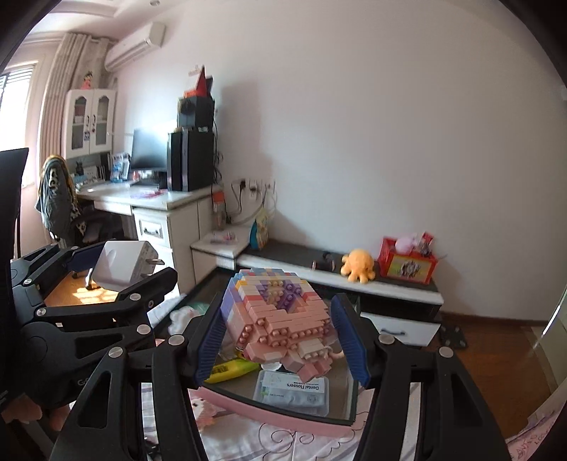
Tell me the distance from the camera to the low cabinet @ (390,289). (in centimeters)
101.2
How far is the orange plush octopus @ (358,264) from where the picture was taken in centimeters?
106.0
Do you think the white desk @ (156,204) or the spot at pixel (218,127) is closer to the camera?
white desk @ (156,204)
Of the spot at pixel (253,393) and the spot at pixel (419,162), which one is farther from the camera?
spot at pixel (419,162)
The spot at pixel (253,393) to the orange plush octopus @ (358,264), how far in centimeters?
94.0
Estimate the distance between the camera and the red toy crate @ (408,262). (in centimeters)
105.7
